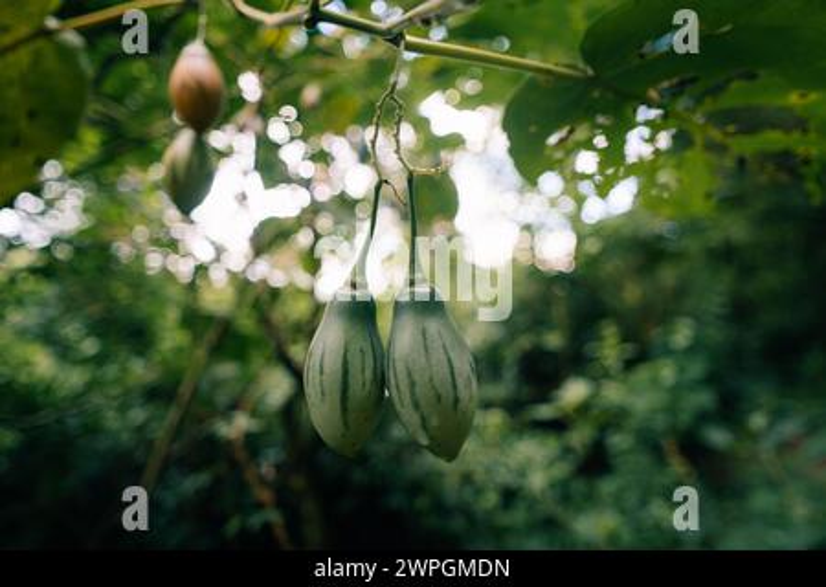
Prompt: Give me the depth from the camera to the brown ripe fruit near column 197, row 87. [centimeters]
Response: 75.0

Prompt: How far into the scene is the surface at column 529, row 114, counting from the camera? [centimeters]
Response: 89.9

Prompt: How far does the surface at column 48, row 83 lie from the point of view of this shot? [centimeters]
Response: 68.8

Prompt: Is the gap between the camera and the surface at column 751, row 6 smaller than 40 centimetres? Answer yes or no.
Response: No

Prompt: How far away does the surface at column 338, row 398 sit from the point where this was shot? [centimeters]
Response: 70.4

